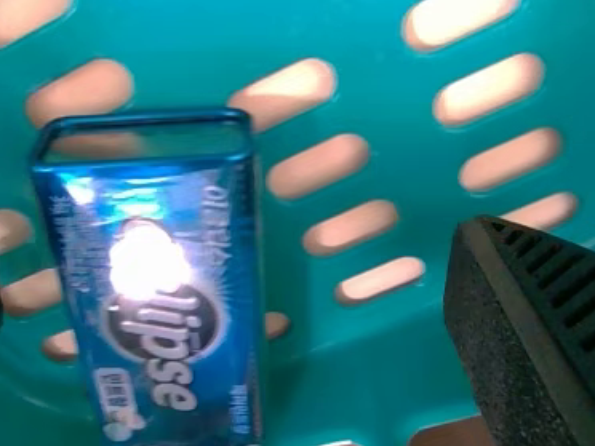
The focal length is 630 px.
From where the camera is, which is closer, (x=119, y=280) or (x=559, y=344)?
(x=559, y=344)

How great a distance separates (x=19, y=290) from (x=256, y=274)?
6.1 cm

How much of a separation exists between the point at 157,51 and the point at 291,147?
0.110ft

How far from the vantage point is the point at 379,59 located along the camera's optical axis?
0.397 ft

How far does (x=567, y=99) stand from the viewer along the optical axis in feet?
0.425

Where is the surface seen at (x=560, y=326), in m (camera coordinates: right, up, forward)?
(0.036, -0.014, 0.088)

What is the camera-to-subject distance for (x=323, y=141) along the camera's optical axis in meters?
0.130

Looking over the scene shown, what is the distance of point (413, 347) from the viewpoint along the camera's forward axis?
0.153 m

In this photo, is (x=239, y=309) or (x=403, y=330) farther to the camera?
(x=403, y=330)

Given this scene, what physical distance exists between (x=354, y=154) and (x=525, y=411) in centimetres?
6.3

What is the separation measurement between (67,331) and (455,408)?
93 millimetres

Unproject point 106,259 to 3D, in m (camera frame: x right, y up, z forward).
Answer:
(-0.036, -0.007, 0.116)

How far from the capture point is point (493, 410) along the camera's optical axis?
0.335 feet

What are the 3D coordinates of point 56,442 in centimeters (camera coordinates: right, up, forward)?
(-6.1, -5.5, 15.8)

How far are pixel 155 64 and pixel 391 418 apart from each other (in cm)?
9.3

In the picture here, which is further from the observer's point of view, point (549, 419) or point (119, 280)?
point (119, 280)

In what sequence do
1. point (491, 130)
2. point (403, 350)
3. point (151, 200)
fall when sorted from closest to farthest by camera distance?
1. point (151, 200)
2. point (491, 130)
3. point (403, 350)

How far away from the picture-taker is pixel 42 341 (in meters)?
0.152

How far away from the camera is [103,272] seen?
117 mm

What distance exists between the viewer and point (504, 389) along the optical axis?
95 mm

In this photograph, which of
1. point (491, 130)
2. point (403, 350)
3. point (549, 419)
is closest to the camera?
point (549, 419)

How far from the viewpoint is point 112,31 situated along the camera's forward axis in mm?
113

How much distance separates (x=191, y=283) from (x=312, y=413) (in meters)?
0.054
